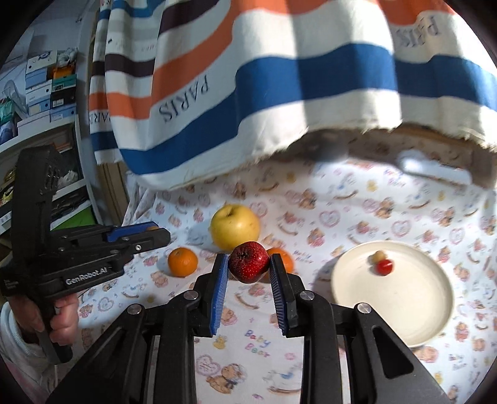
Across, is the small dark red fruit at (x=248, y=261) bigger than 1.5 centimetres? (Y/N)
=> Y
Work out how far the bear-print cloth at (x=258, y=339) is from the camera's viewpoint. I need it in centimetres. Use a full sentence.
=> In this image, the depth of the bear-print cloth at (x=258, y=339) is roughly 18 centimetres.
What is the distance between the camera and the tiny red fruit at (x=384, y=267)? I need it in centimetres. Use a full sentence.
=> The distance from the camera to the tiny red fruit at (x=384, y=267) is 21 centimetres.
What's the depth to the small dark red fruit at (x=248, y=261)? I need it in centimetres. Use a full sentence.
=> The small dark red fruit at (x=248, y=261) lies at roughly 12 centimetres from the camera.
